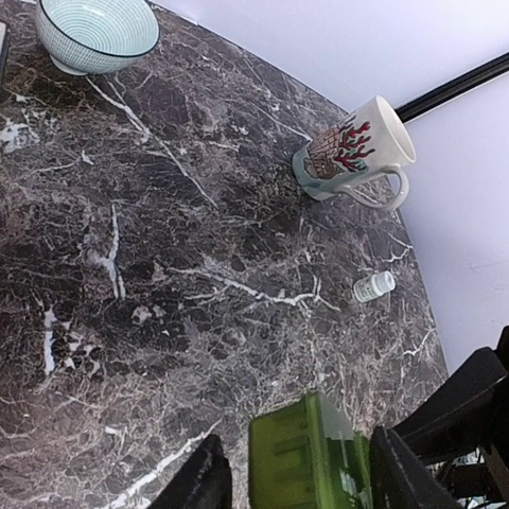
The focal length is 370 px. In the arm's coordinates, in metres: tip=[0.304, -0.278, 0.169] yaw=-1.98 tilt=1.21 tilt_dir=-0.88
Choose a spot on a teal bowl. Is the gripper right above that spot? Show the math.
Teal bowl: pixel (98, 29)
Spot straight below the gripper: (301, 449)
Error right in the picture ≈ -0.118 m
Error up in the picture ≈ 0.301 m
Picture right, in the arm's axes = (cos(yaw), sin(yaw)) = (cos(-1.98), sin(-1.98)) = (-0.398, -0.917)
Picture up, in the arm's axes = (-sin(yaw), cos(yaw)) = (0.917, -0.398)
Move = error right × picture right + error up × picture up = -0.118 × (-0.398, -0.917) + 0.301 × (0.917, -0.398) = (0.323, -0.012) m
Target = tip + move = (0.304, -0.278) + (0.323, -0.012) = (0.627, -0.290) m
Distance to move = √(0.323² + (-0.012)²) = 0.323 m
Lined up (within 0.02 m)? 0.323 ≥ 0.02, so no
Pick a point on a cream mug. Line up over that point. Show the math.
Cream mug: pixel (367, 147)
Spot straight below the gripper: (301, 449)
Error right in the picture ≈ 0.175 m
Error up in the picture ≈ 0.309 m
Picture right, in the arm's axes = (cos(yaw), sin(yaw)) = (cos(-1.98), sin(-1.98)) = (-0.398, -0.917)
Picture up, in the arm's axes = (-sin(yaw), cos(yaw)) = (0.917, -0.398)
Move = error right × picture right + error up × picture up = 0.175 × (-0.398, -0.917) + 0.309 × (0.917, -0.398) = (0.214, -0.283) m
Target = tip + move = (0.304, -0.278) + (0.214, -0.283) = (0.518, -0.561) m
Distance to move = √(0.214² + (-0.283)²) = 0.355 m
Lined up before the move (within 0.02 m)? 0.355 ≥ 0.02, so no
